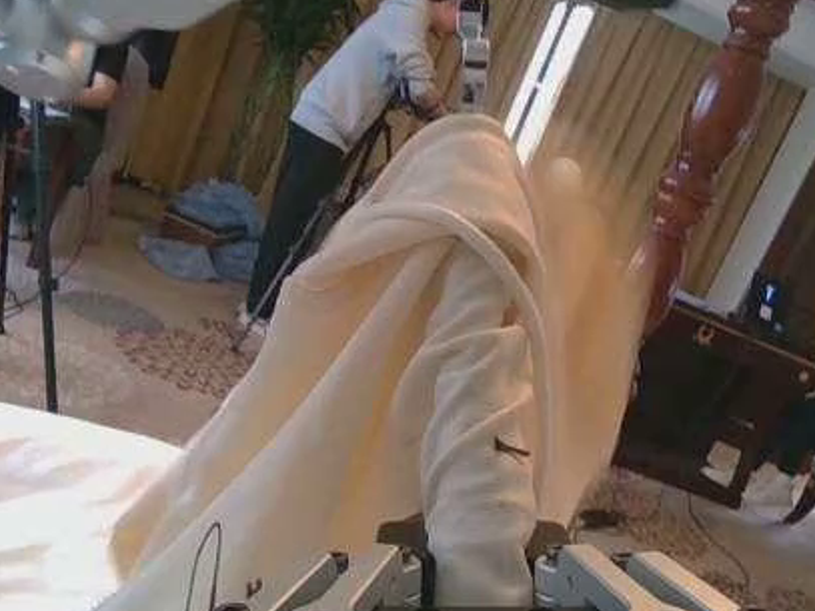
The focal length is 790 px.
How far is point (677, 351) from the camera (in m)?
3.50
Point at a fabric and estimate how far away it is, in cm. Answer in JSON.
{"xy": [313, 163], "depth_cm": 320.5}
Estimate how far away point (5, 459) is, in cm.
69.7
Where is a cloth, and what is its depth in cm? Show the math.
Location: (381, 57)
Opposite edges: (313, 133), (428, 27)
Apparent span = √((428 − 313)² + (133 − 27)²) = 156 px
Actual span ≈ 60.6 cm
Distance from the camera = focal length × actual span / apparent span = 790 × 60.6 / 156 = 306.9 cm
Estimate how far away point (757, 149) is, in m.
4.90
